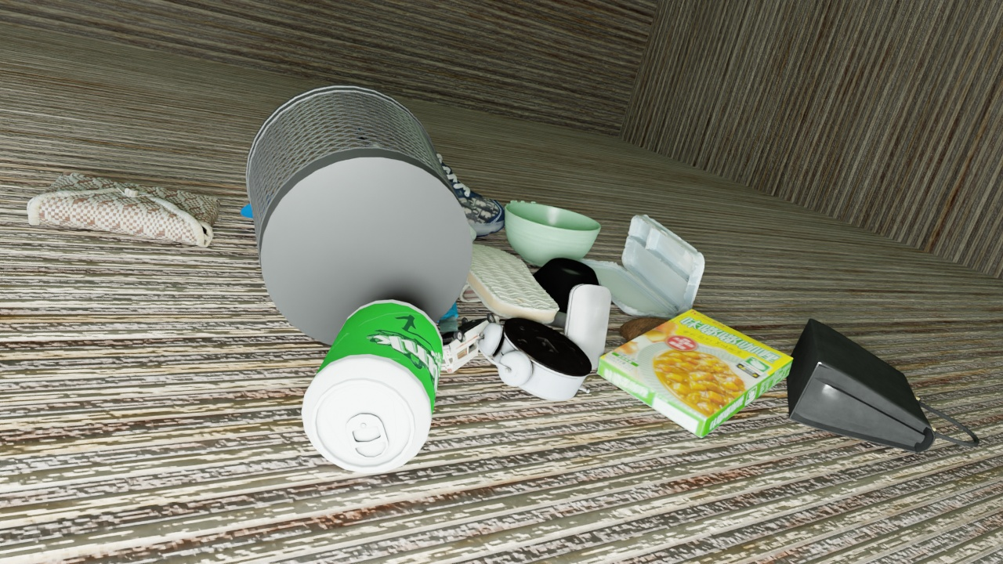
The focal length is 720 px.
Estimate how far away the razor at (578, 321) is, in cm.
80.6
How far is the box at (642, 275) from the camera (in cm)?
105.4
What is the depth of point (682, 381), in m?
0.750
